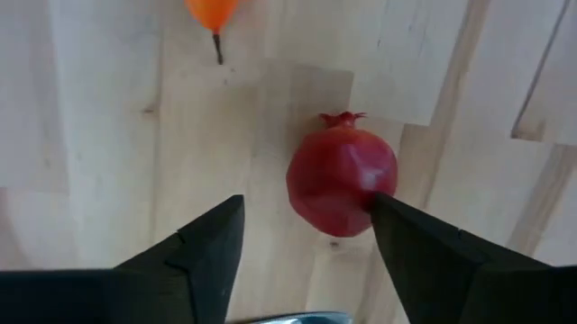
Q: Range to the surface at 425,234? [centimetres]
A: 7.2
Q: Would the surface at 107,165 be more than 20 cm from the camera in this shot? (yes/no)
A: no
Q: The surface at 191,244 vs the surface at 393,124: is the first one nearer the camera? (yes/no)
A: yes
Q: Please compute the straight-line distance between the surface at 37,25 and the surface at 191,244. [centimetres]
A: 12.5
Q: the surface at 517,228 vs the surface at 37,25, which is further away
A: surface at 517,228
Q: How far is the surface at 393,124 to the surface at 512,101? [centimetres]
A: 5.9
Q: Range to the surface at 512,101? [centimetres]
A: 14.1
